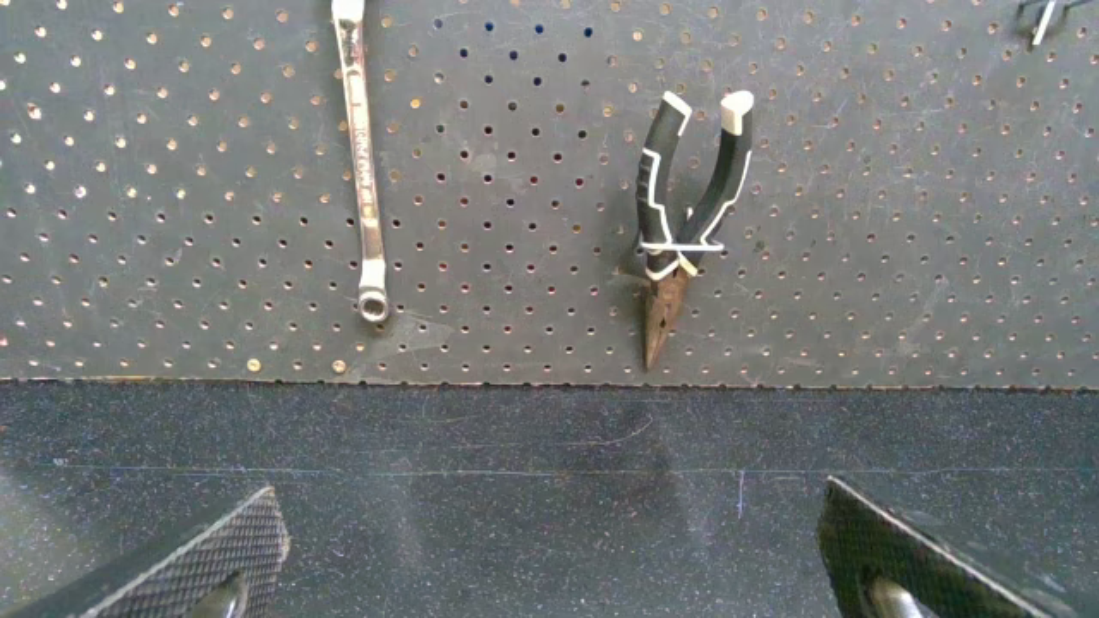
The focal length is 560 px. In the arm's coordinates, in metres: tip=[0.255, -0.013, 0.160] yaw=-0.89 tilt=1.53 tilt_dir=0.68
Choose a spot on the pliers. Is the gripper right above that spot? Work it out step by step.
Pliers: pixel (677, 242)
Going straight down, the gripper lands: below the picture
Offset right in the picture ≈ 0.064 m
Offset up in the picture ≈ 0.216 m
Picture right, in the arm's axes = (cos(yaw), sin(yaw)) = (cos(-0.89), sin(-0.89)) = (0.629, -0.777)
Picture up, in the arm's axes = (-sin(yaw), cos(yaw)) = (0.777, 0.629)
Move = offset right × picture right + offset up × picture up = 0.064 × (0.629, -0.777) + 0.216 × (0.777, 0.629) = (0.208, 0.086) m
New position = tip + move = (0.255, -0.013) + (0.208, 0.086) = (0.463, 0.073) m
Distance to move = √(0.208² + 0.086²) = 0.225 m
Lined up (within 0.02 m)? 0.225 ≥ 0.02, so no
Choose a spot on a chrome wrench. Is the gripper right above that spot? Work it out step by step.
Chrome wrench: pixel (371, 308)
Going straight down, the gripper lands: below the picture
Offset right in the picture ≈ -0.108 m
Offset up in the picture ≈ 0.220 m
Picture right, in the arm's axes = (cos(yaw), sin(yaw)) = (cos(-0.89), sin(-0.89)) = (0.629, -0.777)
Picture up, in the arm's axes = (-sin(yaw), cos(yaw)) = (0.777, 0.629)
Move = offset right × picture right + offset up × picture up = -0.108 × (0.629, -0.777) + 0.220 × (0.777, 0.629) = (0.103, 0.222) m
New position = tip + move = (0.255, -0.013) + (0.103, 0.222) = (0.358, 0.209) m
Distance to move = √(0.103² + 0.222²) = 0.245 m
Lined up (within 0.02 m)? 0.245 ≥ 0.02, so no
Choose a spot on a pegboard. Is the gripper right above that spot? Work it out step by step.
Pegboard: pixel (902, 273)
Going straight down, the gripper lands: below the picture
Offset right in the picture ≈ 0.217 m
Offset up in the picture ≈ 0.260 m
Picture right, in the arm's axes = (cos(yaw), sin(yaw)) = (cos(-0.89), sin(-0.89)) = (0.629, -0.777)
Picture up, in the arm's axes = (-sin(yaw), cos(yaw)) = (0.777, 0.629)
Move = offset right × picture right + offset up × picture up = 0.217 × (0.629, -0.777) + 0.260 × (0.777, 0.629) = (0.339, -0.005) m
New position = tip + move = (0.255, -0.013) + (0.339, -0.005) = (0.594, -0.018) m
Distance to move = √(0.339² + (-0.005)²) = 0.339 m
Lined up (within 0.02 m)? 0.339 ≥ 0.02, so no
